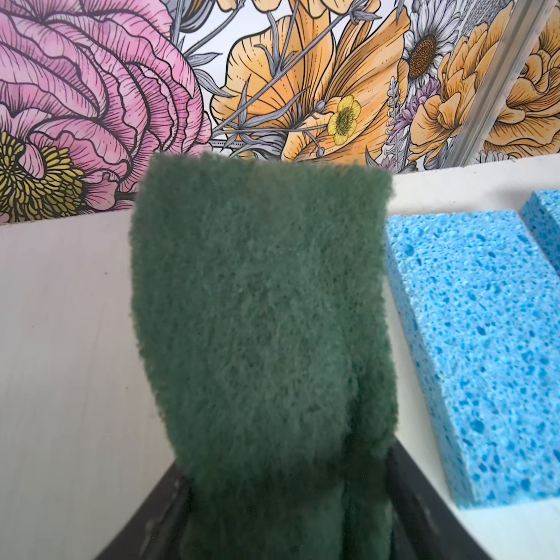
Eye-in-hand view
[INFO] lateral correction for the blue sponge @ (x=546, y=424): right: 89 mm
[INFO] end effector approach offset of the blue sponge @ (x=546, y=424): 13 mm
